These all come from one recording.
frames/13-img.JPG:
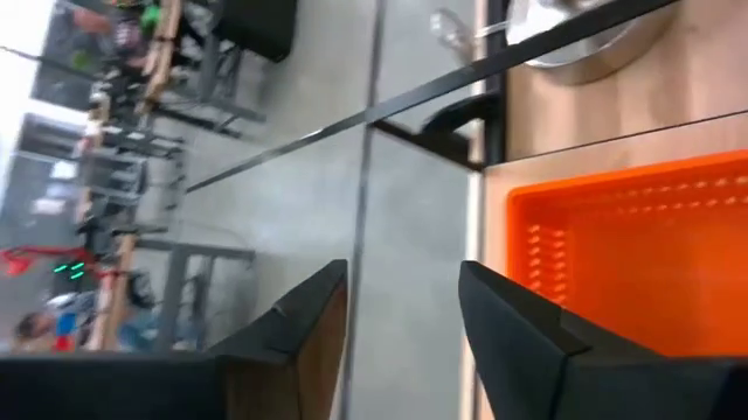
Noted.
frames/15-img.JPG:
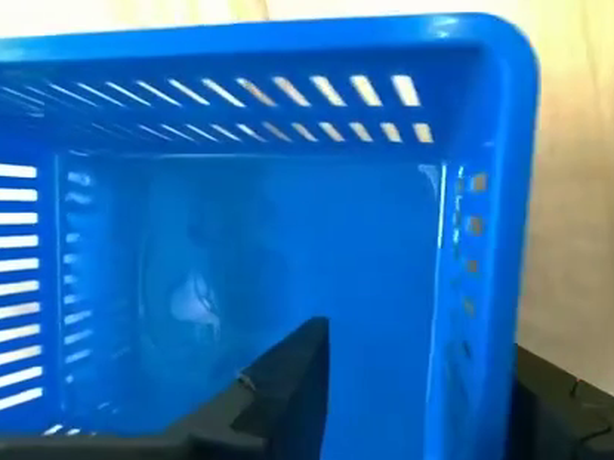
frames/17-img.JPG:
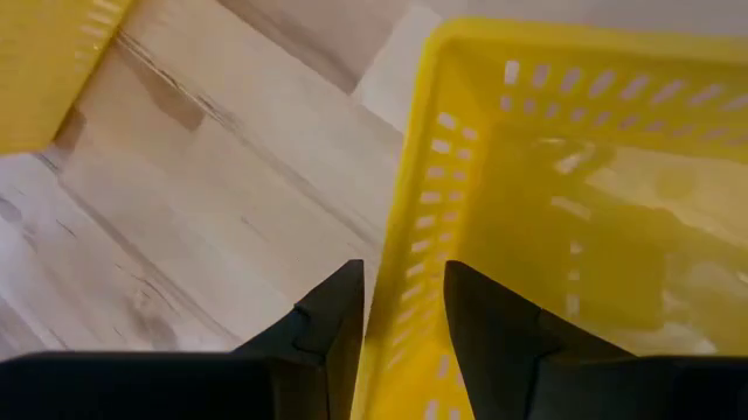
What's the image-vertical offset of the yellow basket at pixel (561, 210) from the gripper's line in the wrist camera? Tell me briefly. You need 1.3 cm up.
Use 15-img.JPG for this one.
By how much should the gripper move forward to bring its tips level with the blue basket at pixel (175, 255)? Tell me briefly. Approx. 4.5 cm.
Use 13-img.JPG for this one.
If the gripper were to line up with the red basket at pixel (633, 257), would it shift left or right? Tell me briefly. The answer is right.
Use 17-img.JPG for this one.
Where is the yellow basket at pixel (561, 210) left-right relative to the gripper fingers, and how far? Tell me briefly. Estimate: 5.2 cm right.
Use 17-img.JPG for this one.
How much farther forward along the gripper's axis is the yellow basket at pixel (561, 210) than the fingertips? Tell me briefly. That'd be 2.4 cm.
